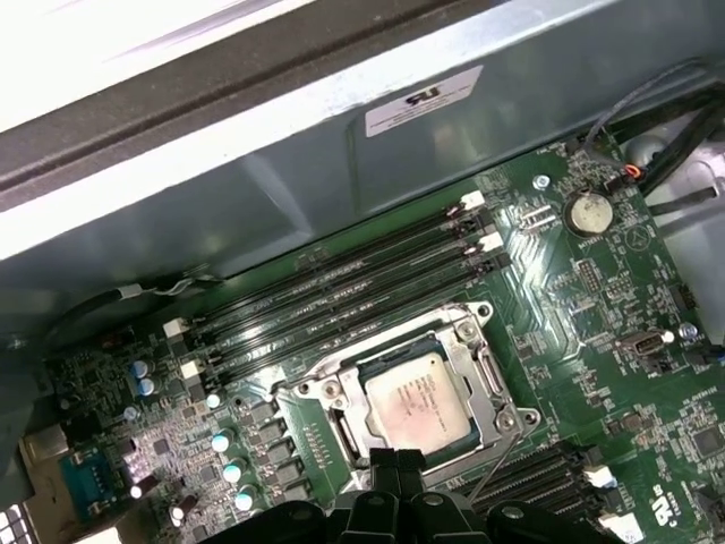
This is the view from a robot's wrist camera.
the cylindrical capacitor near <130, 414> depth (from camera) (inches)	8
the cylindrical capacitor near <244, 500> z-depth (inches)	8
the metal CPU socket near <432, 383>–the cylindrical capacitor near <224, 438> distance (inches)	4
